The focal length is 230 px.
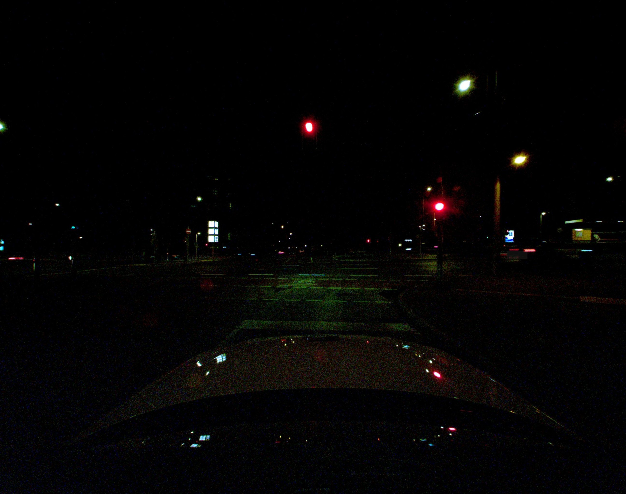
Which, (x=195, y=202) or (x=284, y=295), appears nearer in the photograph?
(x=284, y=295)

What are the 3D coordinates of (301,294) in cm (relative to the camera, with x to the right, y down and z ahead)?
(-54, 161, 785)

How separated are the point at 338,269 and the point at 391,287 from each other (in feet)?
25.4

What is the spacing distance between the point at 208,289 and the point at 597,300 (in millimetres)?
11315

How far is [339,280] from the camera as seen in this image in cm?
1105

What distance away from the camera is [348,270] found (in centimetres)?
1578

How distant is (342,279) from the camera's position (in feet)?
38.1

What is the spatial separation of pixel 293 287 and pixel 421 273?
27.7ft

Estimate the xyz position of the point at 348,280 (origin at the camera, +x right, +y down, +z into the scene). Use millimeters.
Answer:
(1450, 1635, 11077)

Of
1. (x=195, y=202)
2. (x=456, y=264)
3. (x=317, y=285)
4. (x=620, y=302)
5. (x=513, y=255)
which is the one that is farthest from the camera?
(x=195, y=202)

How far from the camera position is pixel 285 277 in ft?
40.2

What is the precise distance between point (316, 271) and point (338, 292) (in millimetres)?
6939

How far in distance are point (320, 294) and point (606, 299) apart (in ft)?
24.2

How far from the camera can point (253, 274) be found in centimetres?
1359

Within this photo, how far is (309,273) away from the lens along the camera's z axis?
14.2 meters

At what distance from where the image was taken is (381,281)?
10.9 meters

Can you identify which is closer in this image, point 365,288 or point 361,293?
point 361,293

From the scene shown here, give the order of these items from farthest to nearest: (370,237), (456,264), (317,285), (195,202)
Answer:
(195,202)
(370,237)
(456,264)
(317,285)

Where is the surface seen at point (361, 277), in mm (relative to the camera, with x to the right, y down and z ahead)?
(2294, 1655, 12286)

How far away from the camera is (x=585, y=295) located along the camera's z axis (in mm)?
6360

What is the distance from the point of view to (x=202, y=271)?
16.6 meters

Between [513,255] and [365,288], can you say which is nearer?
[365,288]

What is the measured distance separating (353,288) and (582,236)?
41.5m
